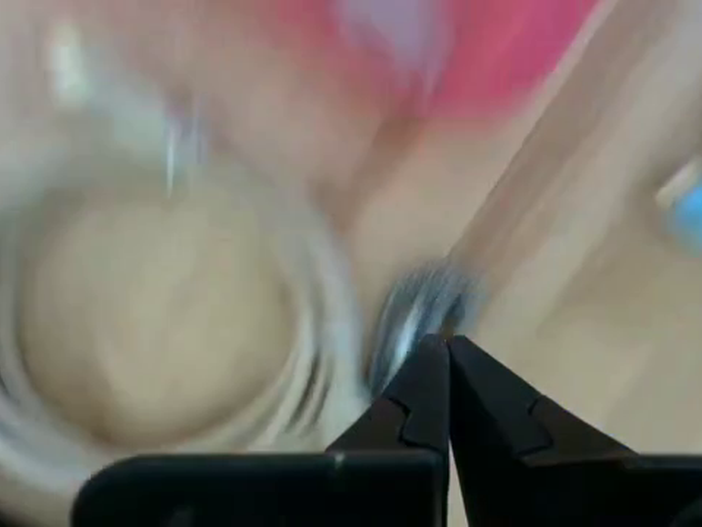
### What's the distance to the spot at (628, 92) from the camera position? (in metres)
0.175 m

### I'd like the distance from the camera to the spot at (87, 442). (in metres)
0.193 m

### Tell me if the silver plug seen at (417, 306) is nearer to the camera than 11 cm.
no

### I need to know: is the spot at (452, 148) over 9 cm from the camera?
yes

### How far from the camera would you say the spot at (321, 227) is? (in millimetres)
183 mm

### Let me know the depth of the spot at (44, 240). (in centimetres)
18.5 cm

